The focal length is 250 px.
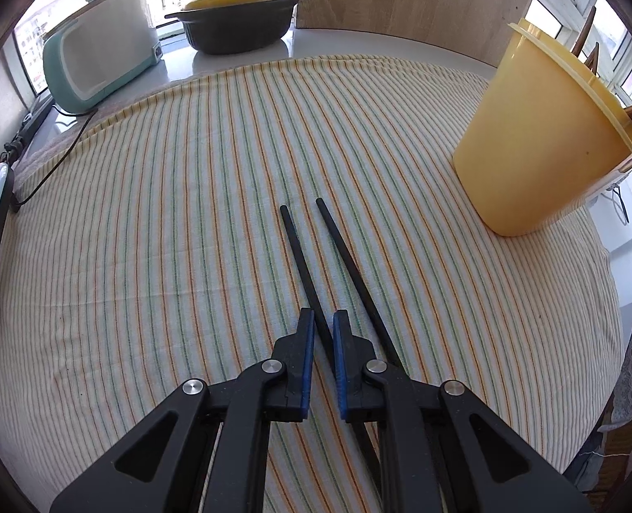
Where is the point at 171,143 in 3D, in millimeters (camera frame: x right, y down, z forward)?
(-115, -89, 164)

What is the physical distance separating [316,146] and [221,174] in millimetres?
70

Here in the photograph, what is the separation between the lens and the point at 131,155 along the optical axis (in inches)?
6.17

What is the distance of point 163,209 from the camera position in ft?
0.465

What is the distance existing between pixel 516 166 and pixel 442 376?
0.446 ft

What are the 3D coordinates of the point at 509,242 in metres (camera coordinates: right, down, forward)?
(0.155, -0.010, 0.161)

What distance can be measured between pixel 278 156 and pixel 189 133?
0.266 ft

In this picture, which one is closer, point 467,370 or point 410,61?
point 467,370

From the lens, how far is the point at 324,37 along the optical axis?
0.932 feet

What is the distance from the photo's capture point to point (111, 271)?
4.82 inches

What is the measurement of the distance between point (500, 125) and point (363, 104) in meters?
0.127

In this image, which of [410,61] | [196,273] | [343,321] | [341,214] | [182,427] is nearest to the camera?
[182,427]

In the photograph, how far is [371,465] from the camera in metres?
0.098

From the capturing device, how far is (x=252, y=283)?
13.1 centimetres

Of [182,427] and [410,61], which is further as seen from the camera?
[410,61]

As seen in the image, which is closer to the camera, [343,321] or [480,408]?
[480,408]

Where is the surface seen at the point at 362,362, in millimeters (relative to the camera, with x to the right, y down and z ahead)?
(16, 36, 80)

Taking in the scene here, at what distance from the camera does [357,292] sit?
0.135m

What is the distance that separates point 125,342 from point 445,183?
24.3 centimetres

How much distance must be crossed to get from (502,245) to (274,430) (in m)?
0.199

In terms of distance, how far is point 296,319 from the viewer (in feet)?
0.416

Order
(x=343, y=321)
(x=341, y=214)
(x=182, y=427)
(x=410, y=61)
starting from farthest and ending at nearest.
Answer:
(x=410, y=61) → (x=341, y=214) → (x=343, y=321) → (x=182, y=427)

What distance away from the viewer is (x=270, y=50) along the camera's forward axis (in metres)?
0.248
